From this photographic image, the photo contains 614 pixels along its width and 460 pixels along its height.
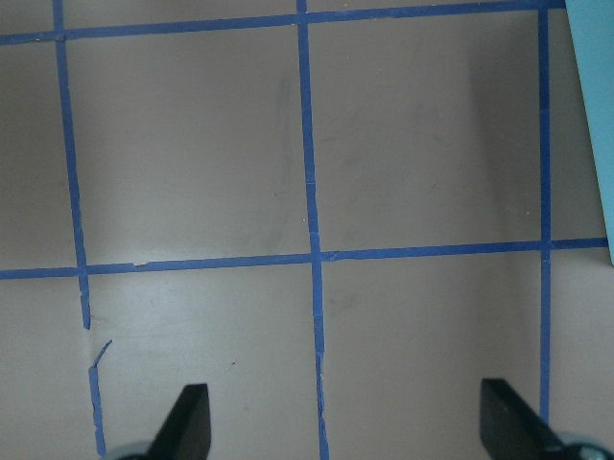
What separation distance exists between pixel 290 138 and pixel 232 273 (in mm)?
153

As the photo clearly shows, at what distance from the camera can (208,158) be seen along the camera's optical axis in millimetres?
457

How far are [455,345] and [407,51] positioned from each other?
311 millimetres

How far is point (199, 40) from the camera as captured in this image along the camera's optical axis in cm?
44.4

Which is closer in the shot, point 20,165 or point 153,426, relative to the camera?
point 20,165

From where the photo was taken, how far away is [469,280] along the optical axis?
472mm

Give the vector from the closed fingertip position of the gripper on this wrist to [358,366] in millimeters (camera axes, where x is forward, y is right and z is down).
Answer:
(322, 42, 89)

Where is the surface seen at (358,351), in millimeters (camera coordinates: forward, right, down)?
(481, 54, 129)

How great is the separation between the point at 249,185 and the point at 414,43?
218 mm

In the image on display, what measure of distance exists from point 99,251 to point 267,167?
0.651ft

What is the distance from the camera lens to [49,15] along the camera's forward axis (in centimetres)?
44.2

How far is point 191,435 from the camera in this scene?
12.5 cm

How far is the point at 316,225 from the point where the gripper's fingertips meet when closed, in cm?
31.1

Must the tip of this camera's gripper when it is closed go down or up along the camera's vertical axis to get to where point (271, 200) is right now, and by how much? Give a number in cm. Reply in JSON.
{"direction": "up", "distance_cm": 9.0}

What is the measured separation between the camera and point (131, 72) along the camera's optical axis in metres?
0.448

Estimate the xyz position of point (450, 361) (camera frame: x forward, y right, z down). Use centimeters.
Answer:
(48.2, 15.4, 14.1)

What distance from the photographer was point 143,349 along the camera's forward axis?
1.577 ft

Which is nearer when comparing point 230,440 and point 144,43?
point 144,43

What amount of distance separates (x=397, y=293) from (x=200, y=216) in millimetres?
223

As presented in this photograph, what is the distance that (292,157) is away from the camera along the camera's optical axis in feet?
1.501

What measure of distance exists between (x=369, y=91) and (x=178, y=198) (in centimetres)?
22.4

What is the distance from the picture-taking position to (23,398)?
0.487 m

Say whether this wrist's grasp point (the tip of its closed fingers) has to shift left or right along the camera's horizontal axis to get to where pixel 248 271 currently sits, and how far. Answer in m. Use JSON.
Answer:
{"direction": "left", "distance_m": 0.075}

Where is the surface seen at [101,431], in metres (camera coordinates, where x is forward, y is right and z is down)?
(0.492, -0.229, 0.222)
